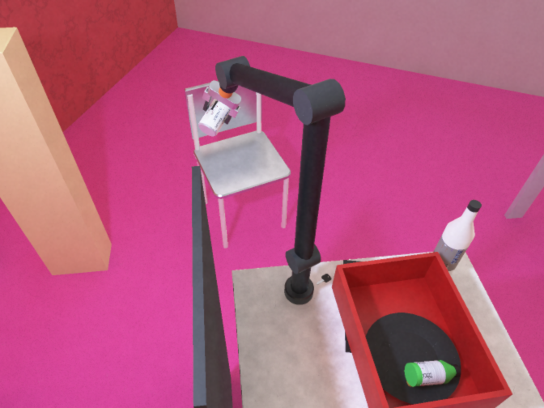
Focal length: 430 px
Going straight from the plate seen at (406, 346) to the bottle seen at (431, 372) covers 0.4ft.
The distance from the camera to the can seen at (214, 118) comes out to 4.4ft.
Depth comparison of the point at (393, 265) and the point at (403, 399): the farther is the point at (393, 265).
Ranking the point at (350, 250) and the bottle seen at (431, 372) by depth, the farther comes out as the point at (350, 250).
